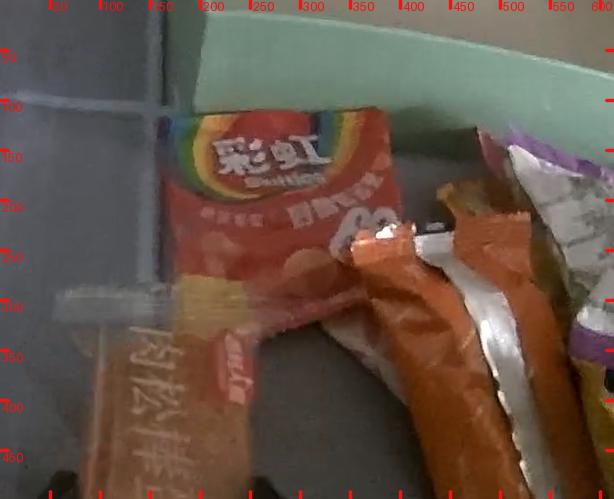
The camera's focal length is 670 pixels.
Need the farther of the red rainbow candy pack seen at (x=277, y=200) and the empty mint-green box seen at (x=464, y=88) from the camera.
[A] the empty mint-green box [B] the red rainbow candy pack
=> A
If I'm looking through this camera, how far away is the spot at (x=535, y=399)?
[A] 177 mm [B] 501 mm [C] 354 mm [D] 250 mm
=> A
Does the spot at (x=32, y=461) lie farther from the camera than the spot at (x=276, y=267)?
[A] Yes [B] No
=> B
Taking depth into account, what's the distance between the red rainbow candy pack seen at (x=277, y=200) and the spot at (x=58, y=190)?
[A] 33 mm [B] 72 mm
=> B
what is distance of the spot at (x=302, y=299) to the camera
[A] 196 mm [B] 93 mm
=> A
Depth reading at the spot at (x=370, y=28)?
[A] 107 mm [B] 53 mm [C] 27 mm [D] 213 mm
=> D
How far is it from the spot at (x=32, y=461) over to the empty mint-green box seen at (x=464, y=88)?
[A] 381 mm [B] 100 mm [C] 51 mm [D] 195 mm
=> D
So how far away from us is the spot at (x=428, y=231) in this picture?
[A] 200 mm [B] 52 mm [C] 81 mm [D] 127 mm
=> A
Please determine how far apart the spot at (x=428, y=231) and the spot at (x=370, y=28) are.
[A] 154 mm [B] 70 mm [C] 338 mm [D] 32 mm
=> B
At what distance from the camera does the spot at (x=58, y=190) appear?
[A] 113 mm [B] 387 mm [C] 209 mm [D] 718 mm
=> C
